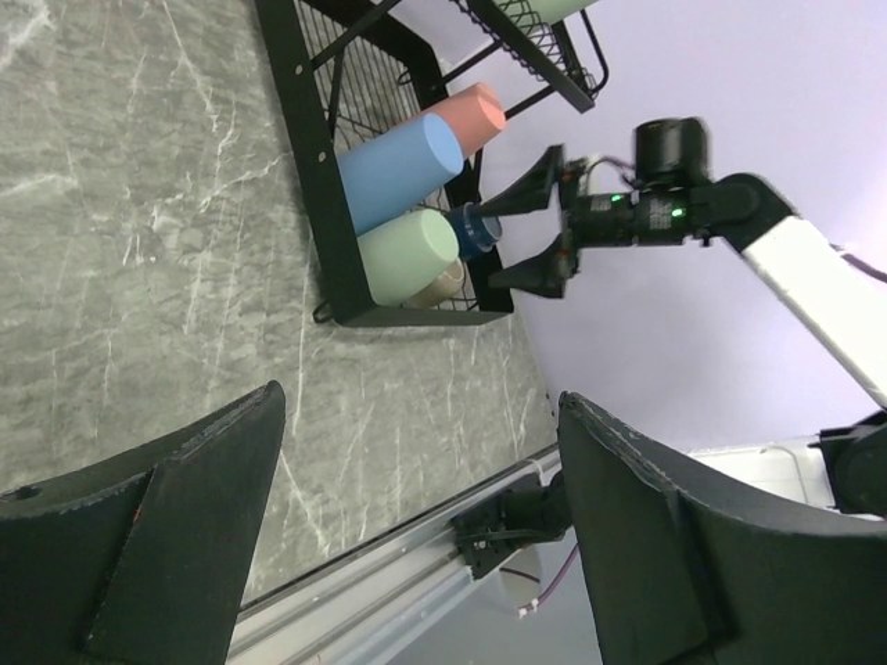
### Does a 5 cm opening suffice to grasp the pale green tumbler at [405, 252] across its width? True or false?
False.

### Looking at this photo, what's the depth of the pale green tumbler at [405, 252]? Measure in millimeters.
476

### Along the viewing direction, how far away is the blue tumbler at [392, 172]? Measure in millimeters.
492

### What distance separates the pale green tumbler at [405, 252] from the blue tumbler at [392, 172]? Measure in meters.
0.078

